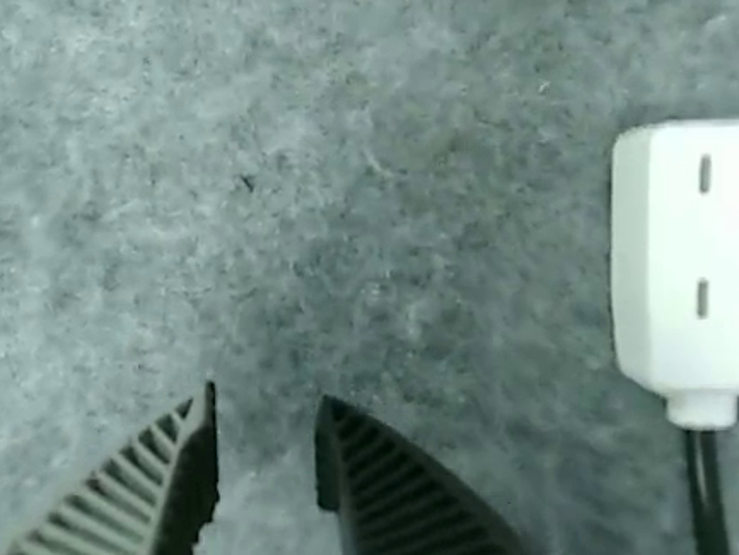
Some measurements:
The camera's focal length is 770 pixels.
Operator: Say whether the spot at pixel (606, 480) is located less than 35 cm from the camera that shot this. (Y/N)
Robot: Y
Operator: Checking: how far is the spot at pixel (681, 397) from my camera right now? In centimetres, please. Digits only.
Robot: 13.7
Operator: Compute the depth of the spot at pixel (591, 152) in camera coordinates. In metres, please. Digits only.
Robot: 0.150
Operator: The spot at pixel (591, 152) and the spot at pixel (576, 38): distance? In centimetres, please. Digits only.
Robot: 2.2
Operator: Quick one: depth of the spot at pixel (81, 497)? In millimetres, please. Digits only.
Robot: 95
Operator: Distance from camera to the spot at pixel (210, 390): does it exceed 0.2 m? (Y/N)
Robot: N
